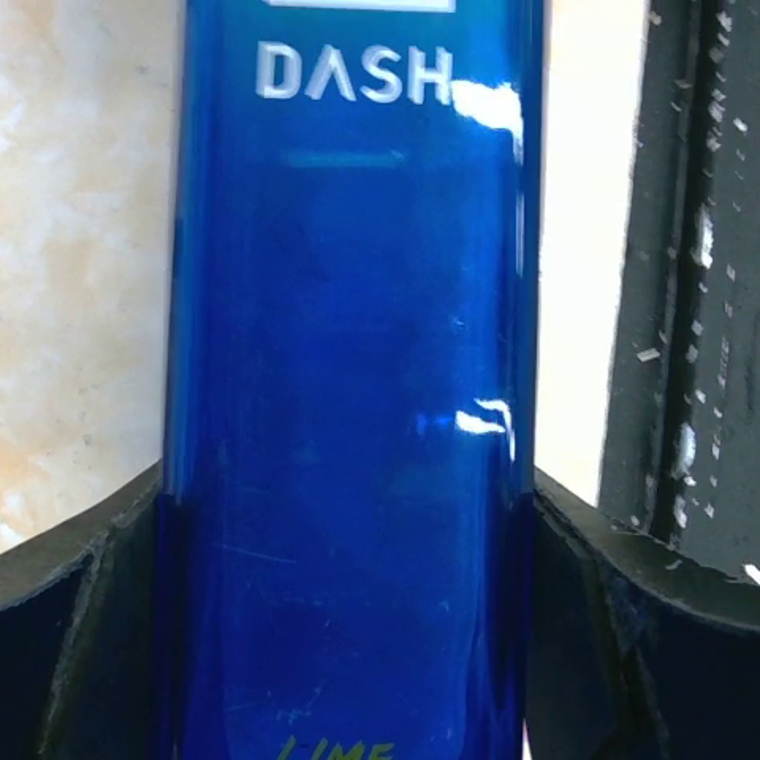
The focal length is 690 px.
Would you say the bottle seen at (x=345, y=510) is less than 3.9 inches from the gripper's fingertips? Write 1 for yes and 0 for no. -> 1
